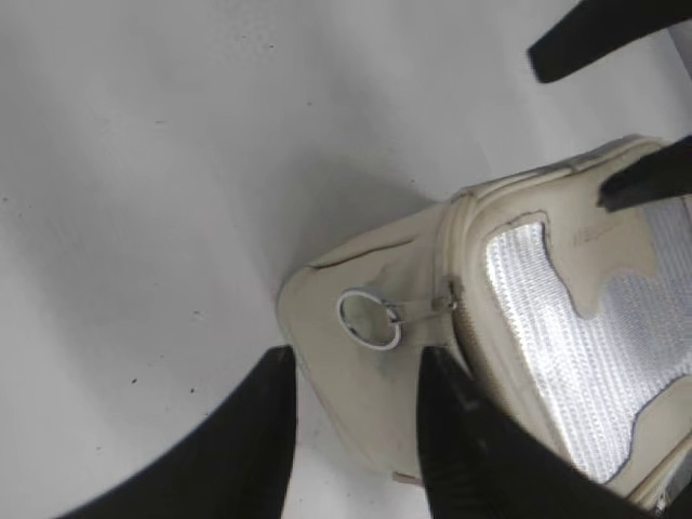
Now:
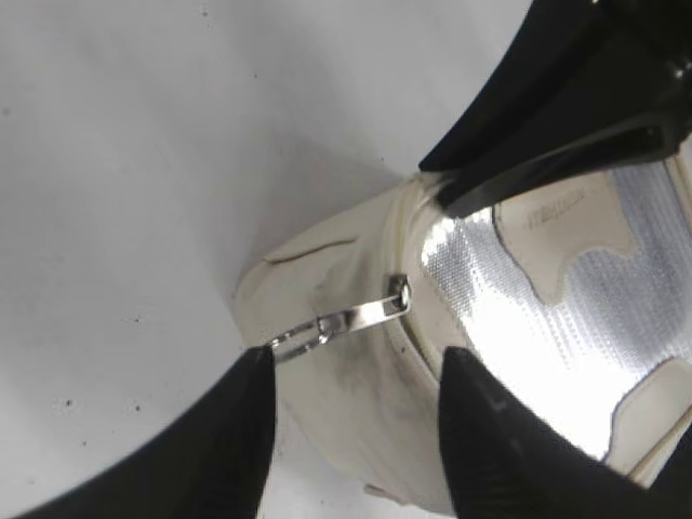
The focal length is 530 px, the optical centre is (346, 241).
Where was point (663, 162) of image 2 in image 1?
[681, 199]
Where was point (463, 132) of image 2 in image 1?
moved
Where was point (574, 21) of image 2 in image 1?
moved
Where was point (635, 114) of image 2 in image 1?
moved
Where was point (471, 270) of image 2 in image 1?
[521, 281]
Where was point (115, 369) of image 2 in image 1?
[175, 353]
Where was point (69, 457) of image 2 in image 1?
[131, 432]
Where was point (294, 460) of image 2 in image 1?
[326, 452]
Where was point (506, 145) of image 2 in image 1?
moved
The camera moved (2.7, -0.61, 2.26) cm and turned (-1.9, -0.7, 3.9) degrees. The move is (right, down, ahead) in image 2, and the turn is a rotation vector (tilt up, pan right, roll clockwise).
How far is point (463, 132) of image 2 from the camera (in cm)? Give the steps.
Match in image 1: it moved, so can't triangulate
Estimated depth ~ 16.9 cm
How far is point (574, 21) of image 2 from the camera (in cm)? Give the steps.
Match in image 1: it moved, so can't triangulate
Estimated depth ~ 14.3 cm
